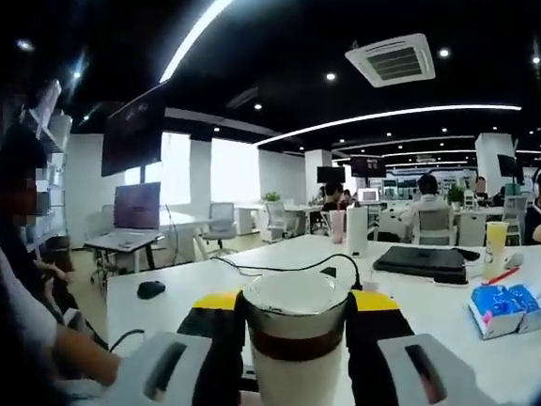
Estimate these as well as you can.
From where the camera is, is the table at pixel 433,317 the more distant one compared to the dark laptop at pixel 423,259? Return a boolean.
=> false
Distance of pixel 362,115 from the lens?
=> I'd say 3655mm.
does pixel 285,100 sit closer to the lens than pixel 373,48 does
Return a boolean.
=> false
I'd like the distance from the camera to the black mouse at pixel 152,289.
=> 466mm.
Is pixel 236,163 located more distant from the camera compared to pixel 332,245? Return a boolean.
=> true
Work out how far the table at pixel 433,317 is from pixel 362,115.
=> That's roughly 4327mm.
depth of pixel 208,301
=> 89mm from the camera.
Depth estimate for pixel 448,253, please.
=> 507mm, roughly.
